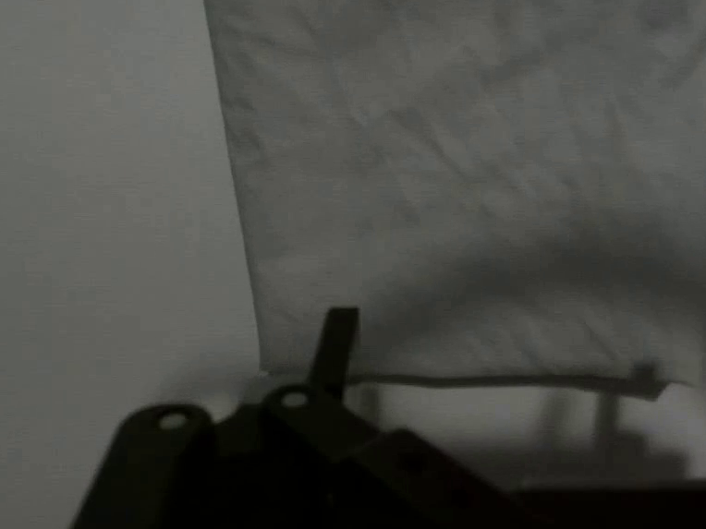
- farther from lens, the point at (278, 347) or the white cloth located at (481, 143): point at (278, 347)
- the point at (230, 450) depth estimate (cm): 11.3
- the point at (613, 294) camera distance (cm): 23.3
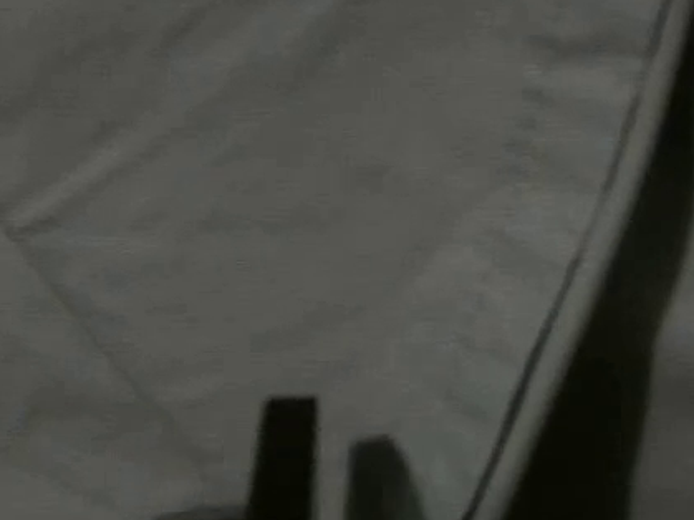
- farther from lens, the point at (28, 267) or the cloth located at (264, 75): point at (28, 267)
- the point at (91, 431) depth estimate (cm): 21.9
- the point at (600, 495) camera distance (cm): 18.5
